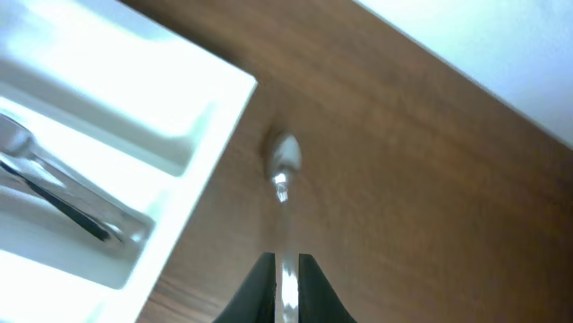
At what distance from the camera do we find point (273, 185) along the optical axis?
1.062 ft

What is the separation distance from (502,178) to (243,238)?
380mm

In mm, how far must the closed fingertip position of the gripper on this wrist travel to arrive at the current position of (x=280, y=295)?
245

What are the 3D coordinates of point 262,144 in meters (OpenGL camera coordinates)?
(-0.023, 0.018, -0.324)

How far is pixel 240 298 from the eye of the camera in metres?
0.064

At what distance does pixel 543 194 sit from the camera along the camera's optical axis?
43.5 centimetres

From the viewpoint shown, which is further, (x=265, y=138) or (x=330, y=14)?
(x=330, y=14)

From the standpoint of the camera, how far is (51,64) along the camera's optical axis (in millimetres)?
273

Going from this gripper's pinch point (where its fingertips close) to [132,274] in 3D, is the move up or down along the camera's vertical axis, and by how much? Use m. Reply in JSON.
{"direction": "down", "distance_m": 0.058}

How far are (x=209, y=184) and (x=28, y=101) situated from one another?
0.175m

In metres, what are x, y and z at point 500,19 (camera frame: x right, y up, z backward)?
(0.245, 0.159, -0.325)

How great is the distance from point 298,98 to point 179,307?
0.256 metres

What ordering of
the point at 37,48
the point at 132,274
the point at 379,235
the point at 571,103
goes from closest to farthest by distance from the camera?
the point at 132,274 → the point at 37,48 → the point at 379,235 → the point at 571,103

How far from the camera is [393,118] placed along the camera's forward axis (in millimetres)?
375

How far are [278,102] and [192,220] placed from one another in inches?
6.26

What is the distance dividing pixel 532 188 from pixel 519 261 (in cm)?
10.9

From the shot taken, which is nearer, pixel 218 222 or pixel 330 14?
pixel 218 222

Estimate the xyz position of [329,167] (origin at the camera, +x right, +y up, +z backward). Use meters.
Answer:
(0.054, -0.008, -0.344)

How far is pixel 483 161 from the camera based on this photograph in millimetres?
410

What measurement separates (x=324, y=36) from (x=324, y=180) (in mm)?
179

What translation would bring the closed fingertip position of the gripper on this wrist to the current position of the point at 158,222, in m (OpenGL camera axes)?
(-0.106, -0.017, -0.150)

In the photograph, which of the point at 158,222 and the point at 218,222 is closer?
the point at 158,222

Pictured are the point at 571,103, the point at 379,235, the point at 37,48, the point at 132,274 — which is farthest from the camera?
the point at 571,103

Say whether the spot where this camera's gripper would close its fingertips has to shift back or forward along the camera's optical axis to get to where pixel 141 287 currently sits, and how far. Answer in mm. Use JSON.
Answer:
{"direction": "forward", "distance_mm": 141}

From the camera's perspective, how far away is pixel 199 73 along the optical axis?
266 mm

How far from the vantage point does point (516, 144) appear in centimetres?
42.9

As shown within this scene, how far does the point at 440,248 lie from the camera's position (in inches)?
14.83
